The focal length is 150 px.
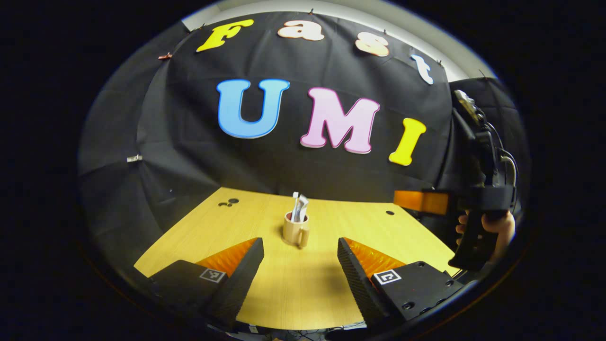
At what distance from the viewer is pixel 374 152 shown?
0.700 metres

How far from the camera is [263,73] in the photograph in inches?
20.35

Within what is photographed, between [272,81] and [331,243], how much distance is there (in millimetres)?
763

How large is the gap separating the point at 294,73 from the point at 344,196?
2.470 feet

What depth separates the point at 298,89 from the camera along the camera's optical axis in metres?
0.564

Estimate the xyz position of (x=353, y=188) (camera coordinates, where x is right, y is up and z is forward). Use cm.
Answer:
(27.3, -8.9, 78.7)

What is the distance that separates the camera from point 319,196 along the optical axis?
80.9cm

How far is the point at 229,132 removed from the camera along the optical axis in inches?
23.82

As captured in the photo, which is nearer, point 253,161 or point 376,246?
point 376,246

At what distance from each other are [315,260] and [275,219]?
0.861ft

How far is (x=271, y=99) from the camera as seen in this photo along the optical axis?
56.6 cm

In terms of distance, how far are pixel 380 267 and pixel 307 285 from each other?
312 millimetres

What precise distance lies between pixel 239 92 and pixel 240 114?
12.0 cm

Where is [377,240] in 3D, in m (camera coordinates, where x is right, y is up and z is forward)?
(0.278, -0.286, 0.470)

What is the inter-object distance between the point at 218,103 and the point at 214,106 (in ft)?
0.091

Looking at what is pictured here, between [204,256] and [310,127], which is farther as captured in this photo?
[310,127]

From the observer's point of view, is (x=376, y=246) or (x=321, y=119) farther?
(x=321, y=119)

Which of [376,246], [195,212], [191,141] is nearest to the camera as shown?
[376,246]

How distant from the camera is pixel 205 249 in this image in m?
0.331

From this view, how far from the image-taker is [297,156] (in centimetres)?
69.1

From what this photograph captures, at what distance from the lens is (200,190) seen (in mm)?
697

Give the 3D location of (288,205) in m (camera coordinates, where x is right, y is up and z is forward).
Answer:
(-0.069, -0.174, 0.709)

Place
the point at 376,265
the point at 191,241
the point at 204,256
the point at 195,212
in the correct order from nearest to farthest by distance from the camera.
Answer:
the point at 376,265 < the point at 204,256 < the point at 191,241 < the point at 195,212
